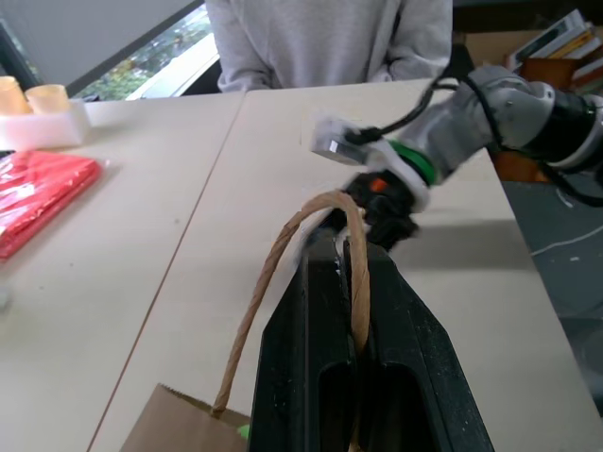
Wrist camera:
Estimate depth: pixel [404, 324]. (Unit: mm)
63 millimetres
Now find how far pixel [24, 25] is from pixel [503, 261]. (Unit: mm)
1094 millimetres
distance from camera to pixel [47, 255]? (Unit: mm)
450 millimetres
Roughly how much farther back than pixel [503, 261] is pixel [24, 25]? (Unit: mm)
481 millimetres
